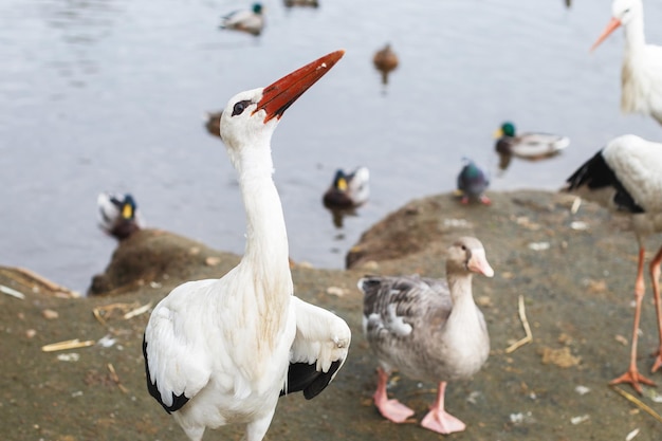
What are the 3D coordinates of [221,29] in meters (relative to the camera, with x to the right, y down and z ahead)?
(-2.50, -4.37, 18.91)

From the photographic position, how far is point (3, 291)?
23.5 feet

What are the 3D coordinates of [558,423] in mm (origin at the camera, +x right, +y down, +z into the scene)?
(1639, 1460, 5957)

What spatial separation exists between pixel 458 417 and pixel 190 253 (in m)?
3.55

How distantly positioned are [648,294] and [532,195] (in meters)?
2.85

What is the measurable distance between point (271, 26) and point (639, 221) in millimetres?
14808

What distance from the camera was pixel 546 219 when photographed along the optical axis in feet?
31.3

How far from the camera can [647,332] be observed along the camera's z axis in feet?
23.6

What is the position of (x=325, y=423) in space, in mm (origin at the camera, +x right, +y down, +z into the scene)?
(-41, 1421, 5797)

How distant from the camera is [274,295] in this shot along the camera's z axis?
3.88m

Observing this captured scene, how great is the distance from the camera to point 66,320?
686 centimetres

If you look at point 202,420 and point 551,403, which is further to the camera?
point 551,403

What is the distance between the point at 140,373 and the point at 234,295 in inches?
97.4

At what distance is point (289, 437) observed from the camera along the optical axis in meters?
5.61

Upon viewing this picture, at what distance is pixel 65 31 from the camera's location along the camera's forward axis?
17.5 metres

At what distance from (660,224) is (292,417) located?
313 centimetres

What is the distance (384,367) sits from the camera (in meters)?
6.03

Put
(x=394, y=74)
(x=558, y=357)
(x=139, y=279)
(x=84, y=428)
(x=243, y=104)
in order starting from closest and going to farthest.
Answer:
(x=243, y=104), (x=84, y=428), (x=558, y=357), (x=139, y=279), (x=394, y=74)

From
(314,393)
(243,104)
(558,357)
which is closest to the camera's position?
(243,104)

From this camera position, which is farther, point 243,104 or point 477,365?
point 477,365

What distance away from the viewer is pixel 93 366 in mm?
6188

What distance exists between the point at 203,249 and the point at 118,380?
2.68 m

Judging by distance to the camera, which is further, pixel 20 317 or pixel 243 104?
pixel 20 317
